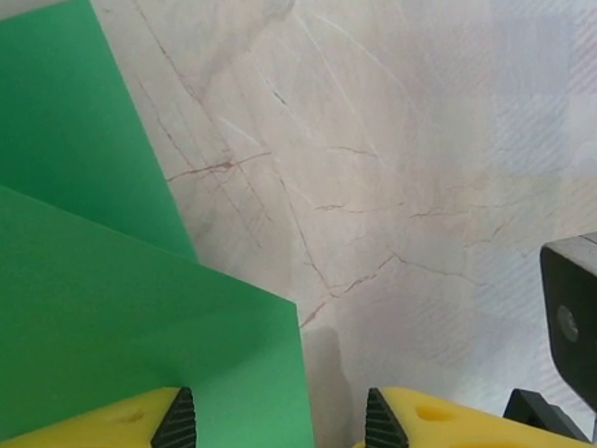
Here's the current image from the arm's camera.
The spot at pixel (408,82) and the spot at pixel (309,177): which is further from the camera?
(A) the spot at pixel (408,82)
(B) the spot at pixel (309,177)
A
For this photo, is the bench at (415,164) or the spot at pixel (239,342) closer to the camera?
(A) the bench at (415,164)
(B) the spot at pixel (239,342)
B
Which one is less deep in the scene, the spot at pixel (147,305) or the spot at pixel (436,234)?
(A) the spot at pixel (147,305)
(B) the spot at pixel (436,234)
A
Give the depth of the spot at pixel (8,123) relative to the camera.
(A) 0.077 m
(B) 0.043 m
A
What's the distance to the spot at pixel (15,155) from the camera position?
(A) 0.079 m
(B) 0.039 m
A
